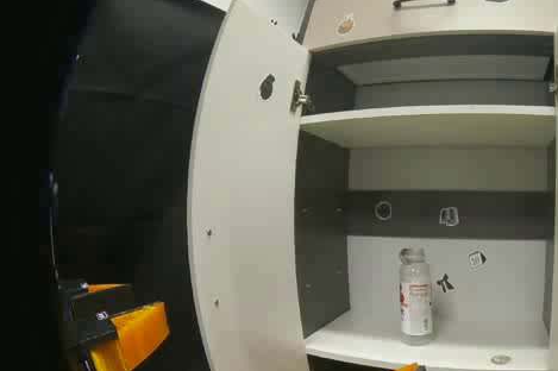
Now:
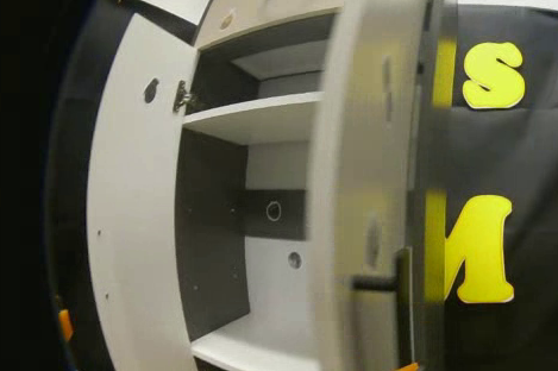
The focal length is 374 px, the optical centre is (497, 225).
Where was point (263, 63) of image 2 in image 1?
[371, 70]
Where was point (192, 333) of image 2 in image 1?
[306, 329]
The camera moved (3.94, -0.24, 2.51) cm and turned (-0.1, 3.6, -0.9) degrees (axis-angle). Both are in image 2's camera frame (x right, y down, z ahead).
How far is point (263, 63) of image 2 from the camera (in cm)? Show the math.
Match in image 1: (371, 70)
Lens distortion: too large to triangulate
Depth ≈ 13.4 cm
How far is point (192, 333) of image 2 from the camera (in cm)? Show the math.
Match in image 1: (306, 329)
Lens distortion: too large to triangulate
Depth ≈ 12.0 cm
